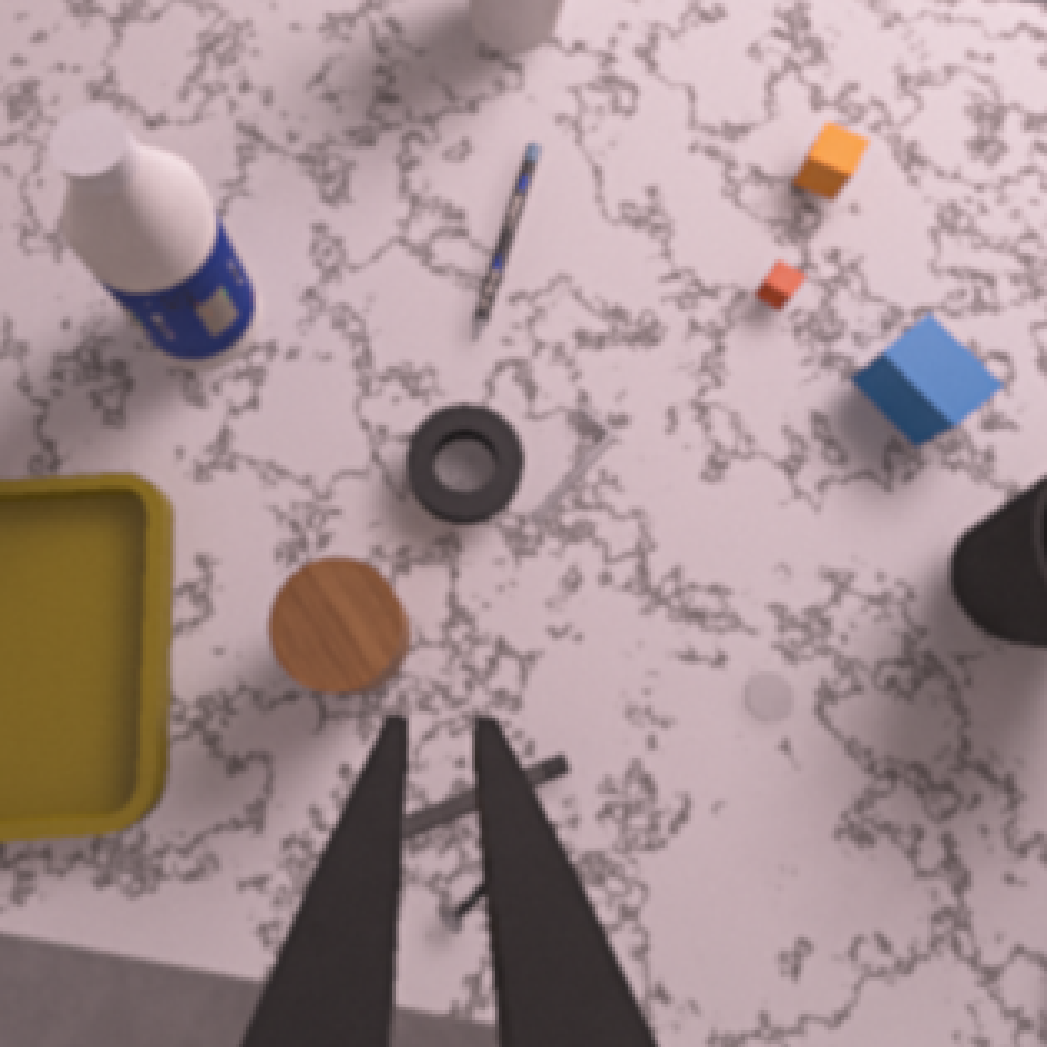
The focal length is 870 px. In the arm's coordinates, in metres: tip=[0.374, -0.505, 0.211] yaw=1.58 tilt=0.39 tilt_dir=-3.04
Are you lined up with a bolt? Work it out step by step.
Bolt: pixel (460, 912)
Going straight down, the gripper lands at: (451, 715)
Gap right in the picture ≈ 0.005 m
Gap up in the picture ≈ -0.083 m
Picture right, in the arm's axes = (cos(yaw), sin(yaw)) = (cos(1.58), sin(1.58)) = (-0.009, 1.000)
Picture up, in the arm's axes = (-sin(yaw), cos(yaw)) = (-1.000, -0.009)
Move = gap right · picture right + gap up · picture up = 0.005 · (-0.009, 1.000) + (-0.083) · (-1.000, -0.009) = (0.083, 0.006) m
Target = tip + move = (0.374, -0.505) + (0.083, 0.006) = (0.457, -0.499) m
Length of the move = √(0.083² + 0.006²) = 0.083 m
Lined up (within 0.02 m)? 0.083 ≥ 0.02, so no
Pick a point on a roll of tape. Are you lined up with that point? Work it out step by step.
Roll of tape: pixel (453, 430)
Going straight down, the gripper lands at: (451, 715)
Gap right in the picture ≈ -0.001 m
Gap up in the picture ≈ 0.138 m
Picture right, in the arm's axes = (cos(yaw), sin(yaw)) = (cos(1.58), sin(1.58)) = (-0.009, 1.000)
Picture up, in the arm's axes = (-sin(yaw), cos(yaw)) = (-1.000, -0.009)
Move = gap right · picture right + gap up · picture up = -0.001 · (-0.009, 1.000) + 0.138 · (-1.000, -0.009) = (-0.138, -0.002) m
Target = tip + move = (0.374, -0.505) + (-0.138, -0.002) = (0.236, -0.507) m
Length of the move = √((-0.138)² + (-0.002)²) = 0.138 m
Lined up (within 0.02 m)? 0.138 ≥ 0.02, so no
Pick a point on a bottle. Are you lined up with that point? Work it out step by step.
Bottle: pixel (154, 240)
Going straight down, the gripper lands at: (451, 715)
Gap right in the picture ≈ -0.124 m
Gap up in the picture ≈ 0.186 m
Picture right, in the arm's axes = (cos(yaw), sin(yaw)) = (cos(1.58), sin(1.58)) = (-0.009, 1.000)
Picture up, in the arm's axes = (-sin(yaw), cos(yaw)) = (-1.000, -0.009)
Move = gap right · picture right + gap up · picture up = -0.124 · (-0.009, 1.000) + 0.186 · (-1.000, -0.009) = (-0.185, -0.126) m
Target = tip + move = (0.374, -0.505) + (-0.185, -0.126) = (0.189, -0.631) m
Length of the move = √((-0.185)² + (-0.126)²) = 0.224 m
Lined up (within 0.02 m)? 0.224 ≥ 0.02, so no
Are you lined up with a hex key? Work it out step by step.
Hex key: pixel (583, 463)
Going straight down, the gripper lands at: (451, 715)
Gap right in the picture ≈ 0.066 m
Gap up in the picture ≈ 0.125 m
Picture right, in the arm's axes = (cos(yaw), sin(yaw)) = (cos(1.58), sin(1.58)) = (-0.009, 1.000)
Picture up, in the arm's axes = (-sin(yaw), cos(yaw)) = (-1.000, -0.009)
Move = gap right · picture right + gap up · picture up = 0.066 · (-0.009, 1.000) + 0.125 · (-1.000, -0.009) = (-0.126, 0.065) m
Target = tip + move = (0.374, -0.505) + (-0.126, 0.065) = (0.248, -0.440) m
Length of the move = √((-0.126)² + 0.065²) = 0.142 m
Lined up (within 0.02 m)? 0.142 ≥ 0.02, so no
